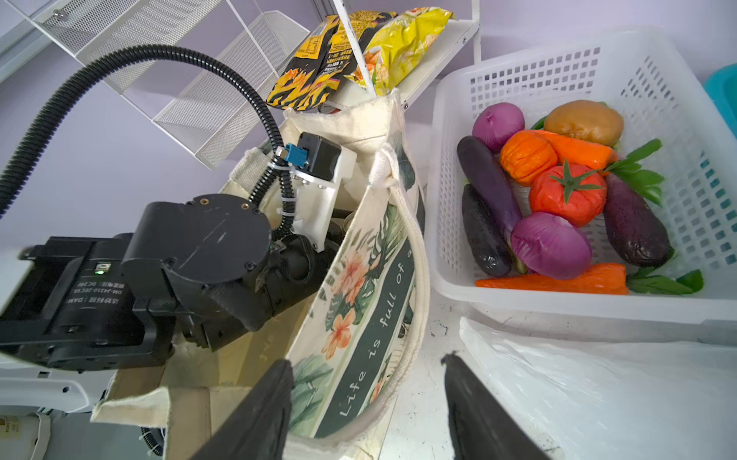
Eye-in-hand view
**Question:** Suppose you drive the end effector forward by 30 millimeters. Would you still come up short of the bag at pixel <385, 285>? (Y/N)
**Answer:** Y

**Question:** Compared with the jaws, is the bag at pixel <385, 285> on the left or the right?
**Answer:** right

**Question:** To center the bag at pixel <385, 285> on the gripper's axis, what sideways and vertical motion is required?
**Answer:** right 17 millimeters / down 29 millimeters

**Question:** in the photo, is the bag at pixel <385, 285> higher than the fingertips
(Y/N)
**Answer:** Y

